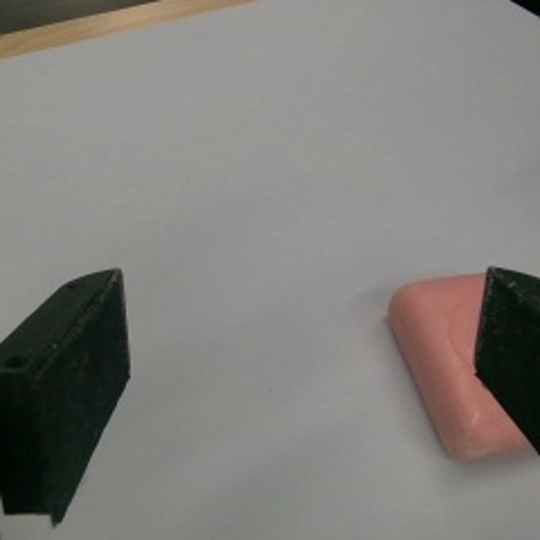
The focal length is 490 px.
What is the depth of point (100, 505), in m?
0.18
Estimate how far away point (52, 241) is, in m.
0.26
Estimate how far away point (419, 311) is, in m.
0.21
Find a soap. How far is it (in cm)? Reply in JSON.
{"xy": [437, 361], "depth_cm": 20.0}
